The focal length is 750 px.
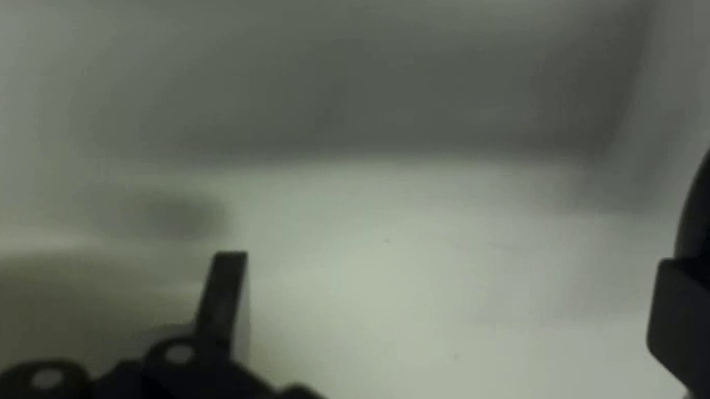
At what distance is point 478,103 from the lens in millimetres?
169

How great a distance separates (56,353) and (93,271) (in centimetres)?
2.5

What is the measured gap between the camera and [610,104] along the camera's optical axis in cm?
17.8

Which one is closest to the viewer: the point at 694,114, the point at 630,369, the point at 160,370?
the point at 160,370

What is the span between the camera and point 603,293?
211 mm

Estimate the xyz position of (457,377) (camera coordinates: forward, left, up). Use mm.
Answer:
(214, -28, -50)

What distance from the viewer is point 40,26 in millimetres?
135

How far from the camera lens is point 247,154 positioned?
16.1 centimetres

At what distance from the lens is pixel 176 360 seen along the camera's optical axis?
113 mm

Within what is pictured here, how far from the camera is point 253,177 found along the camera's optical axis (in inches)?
6.46

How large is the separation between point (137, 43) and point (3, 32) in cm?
2.4

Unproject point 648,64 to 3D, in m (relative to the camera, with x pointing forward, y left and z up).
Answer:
(0.175, -0.066, 0.031)

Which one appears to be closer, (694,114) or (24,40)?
(24,40)

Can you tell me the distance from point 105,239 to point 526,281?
0.352ft

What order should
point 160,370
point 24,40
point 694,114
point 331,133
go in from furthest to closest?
point 694,114
point 331,133
point 24,40
point 160,370

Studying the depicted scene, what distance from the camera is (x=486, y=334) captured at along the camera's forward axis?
20.8cm

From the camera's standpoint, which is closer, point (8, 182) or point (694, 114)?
point (8, 182)

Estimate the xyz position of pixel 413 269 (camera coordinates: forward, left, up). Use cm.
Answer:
(19.0, -1.4, -1.8)

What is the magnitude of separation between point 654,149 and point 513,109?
4.1cm

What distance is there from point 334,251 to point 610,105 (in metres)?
0.07

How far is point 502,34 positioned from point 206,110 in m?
0.06

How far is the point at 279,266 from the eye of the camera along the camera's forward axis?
0.18 meters

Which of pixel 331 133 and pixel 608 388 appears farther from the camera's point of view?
pixel 608 388
